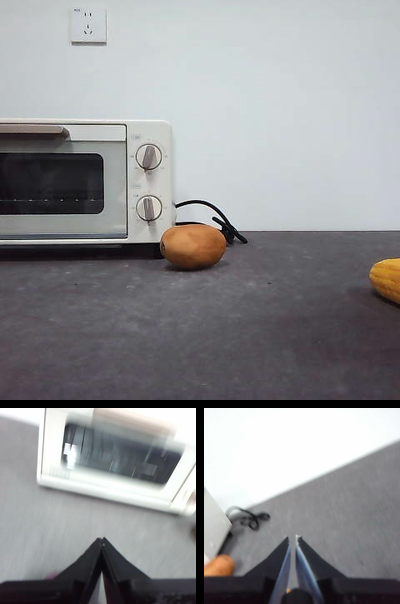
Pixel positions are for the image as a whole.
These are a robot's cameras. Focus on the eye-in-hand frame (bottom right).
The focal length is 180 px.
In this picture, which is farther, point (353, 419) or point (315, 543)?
point (353, 419)

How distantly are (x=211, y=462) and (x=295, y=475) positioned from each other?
345 mm

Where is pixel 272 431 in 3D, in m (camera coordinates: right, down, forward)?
(-0.112, -0.283, 0.695)

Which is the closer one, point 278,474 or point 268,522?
point 268,522

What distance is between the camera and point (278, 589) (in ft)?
0.272

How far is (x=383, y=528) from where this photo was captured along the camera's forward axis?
0.389m

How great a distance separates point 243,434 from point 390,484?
21.32 inches

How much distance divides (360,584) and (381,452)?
0.787 metres

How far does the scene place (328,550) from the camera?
399 millimetres

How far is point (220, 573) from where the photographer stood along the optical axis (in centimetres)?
43.0

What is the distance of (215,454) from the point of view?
72.4cm

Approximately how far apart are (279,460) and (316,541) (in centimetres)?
43.1

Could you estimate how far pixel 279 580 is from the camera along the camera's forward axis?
8.2cm

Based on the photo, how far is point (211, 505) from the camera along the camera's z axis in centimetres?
59.3

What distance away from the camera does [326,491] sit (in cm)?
65.4

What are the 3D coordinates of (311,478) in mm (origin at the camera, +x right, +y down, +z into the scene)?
(40, -121, 795)

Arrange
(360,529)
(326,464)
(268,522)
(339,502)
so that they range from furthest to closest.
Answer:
(326,464), (268,522), (339,502), (360,529)
